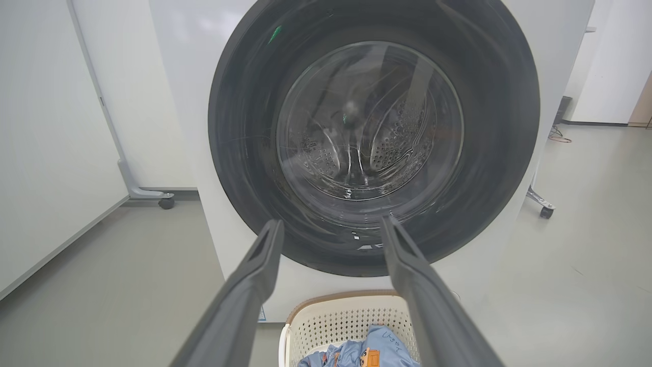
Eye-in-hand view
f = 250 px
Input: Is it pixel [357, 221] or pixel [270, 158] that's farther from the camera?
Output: pixel [357, 221]
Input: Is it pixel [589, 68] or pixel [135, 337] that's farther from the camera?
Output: pixel [589, 68]
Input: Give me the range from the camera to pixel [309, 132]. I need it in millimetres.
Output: 430
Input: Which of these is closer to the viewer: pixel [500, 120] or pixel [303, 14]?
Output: pixel [303, 14]
